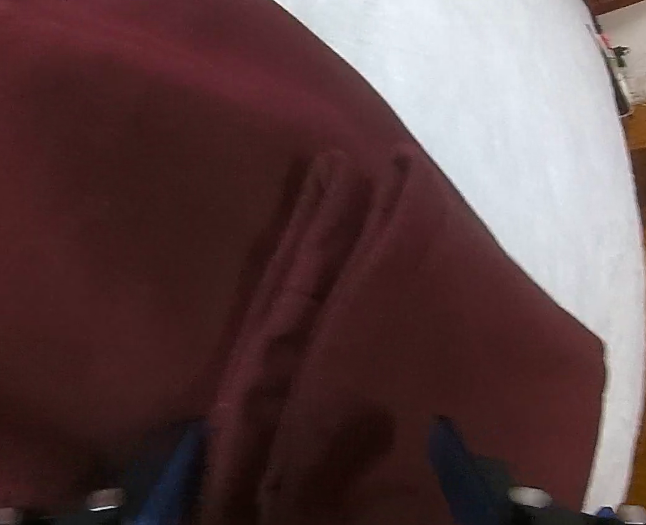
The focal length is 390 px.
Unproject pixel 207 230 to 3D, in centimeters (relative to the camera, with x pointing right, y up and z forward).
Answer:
(-3.7, 1.1, 12.1)

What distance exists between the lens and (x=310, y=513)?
0.421 feet

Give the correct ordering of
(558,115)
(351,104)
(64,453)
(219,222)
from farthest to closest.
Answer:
(558,115) > (351,104) > (219,222) > (64,453)

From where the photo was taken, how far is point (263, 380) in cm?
12.4

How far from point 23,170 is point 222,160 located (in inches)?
2.62

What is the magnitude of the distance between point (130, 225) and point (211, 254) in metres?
0.03

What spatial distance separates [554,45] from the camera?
495 mm

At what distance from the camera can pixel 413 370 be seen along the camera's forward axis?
0.545 ft

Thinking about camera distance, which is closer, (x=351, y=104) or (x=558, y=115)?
(x=351, y=104)

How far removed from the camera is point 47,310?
0.09 metres

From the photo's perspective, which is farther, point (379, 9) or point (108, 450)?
point (379, 9)

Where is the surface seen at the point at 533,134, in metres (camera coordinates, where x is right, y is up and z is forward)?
(0.199, 0.131, 0.320)

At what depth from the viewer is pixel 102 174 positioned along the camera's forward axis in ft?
0.34

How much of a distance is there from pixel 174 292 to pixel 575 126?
22.12 inches

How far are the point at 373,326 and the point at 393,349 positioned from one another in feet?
0.05

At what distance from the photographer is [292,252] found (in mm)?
137

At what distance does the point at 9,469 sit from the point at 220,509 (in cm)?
7.3

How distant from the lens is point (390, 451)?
152 millimetres

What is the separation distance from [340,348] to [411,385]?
46mm

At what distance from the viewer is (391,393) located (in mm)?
157

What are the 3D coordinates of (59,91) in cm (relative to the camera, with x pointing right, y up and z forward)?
(-8.3, 5.9, 9.5)

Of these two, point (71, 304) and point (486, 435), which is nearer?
point (71, 304)

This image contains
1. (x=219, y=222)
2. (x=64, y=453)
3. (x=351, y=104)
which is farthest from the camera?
(x=351, y=104)
